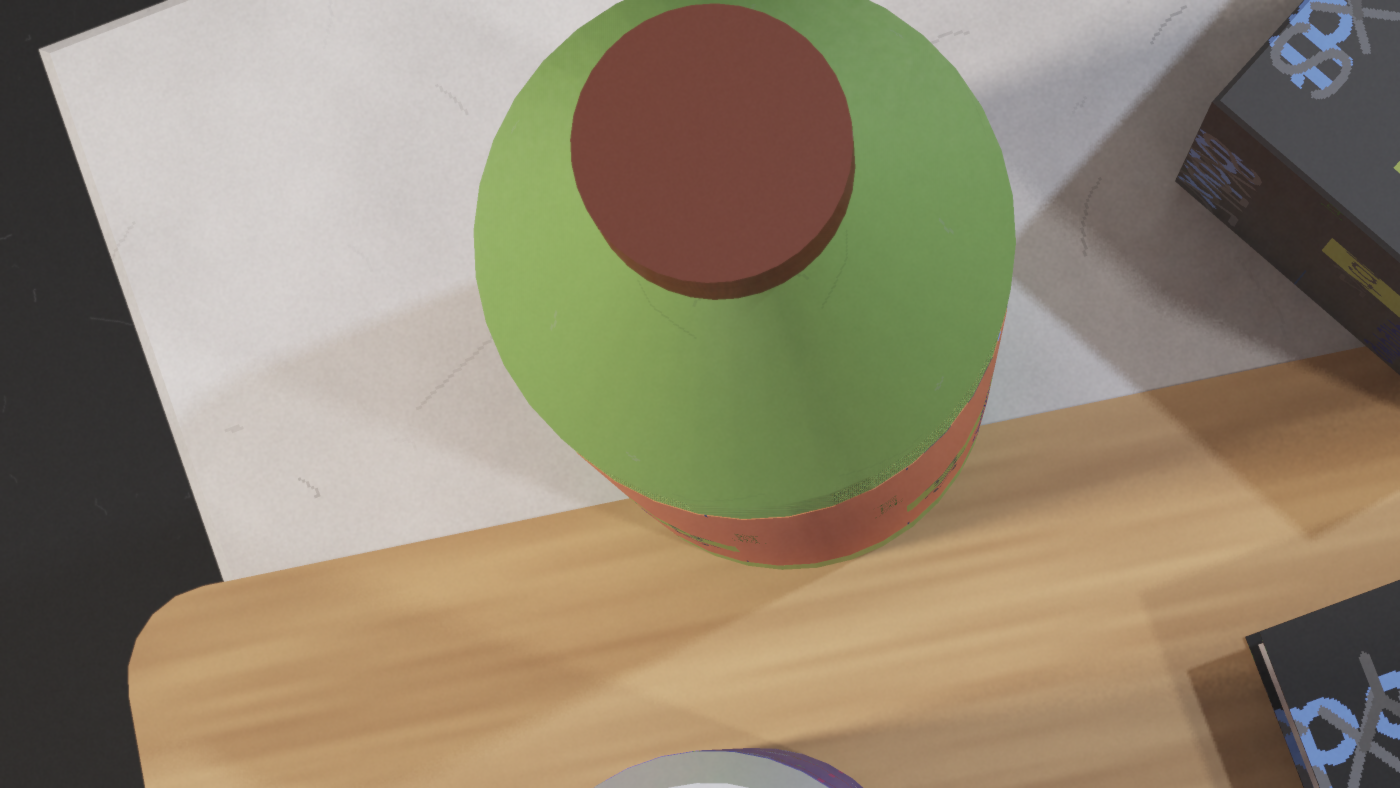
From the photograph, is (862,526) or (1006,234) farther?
(862,526)

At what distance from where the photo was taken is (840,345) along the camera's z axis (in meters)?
0.37

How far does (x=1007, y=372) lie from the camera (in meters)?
0.54

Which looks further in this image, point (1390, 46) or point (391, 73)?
point (391, 73)

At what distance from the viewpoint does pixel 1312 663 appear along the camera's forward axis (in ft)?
1.66

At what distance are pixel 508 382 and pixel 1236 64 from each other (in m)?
0.14

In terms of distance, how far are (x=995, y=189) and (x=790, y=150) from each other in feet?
0.21

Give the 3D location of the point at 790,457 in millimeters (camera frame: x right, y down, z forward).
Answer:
(11, 8, 385)

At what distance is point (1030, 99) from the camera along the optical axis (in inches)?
21.40

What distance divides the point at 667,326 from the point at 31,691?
1.07 metres

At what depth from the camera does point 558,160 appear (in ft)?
1.23

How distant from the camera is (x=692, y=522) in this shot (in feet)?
1.45

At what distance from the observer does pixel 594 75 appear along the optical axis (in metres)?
0.34

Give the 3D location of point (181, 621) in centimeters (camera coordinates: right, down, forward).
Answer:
(-8.9, 3.9, 54.3)

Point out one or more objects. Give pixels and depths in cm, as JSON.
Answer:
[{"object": "bottle", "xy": [752, 267], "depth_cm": 33.3}]

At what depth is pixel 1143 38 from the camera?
54.3 cm

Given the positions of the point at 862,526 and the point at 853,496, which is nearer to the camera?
the point at 853,496
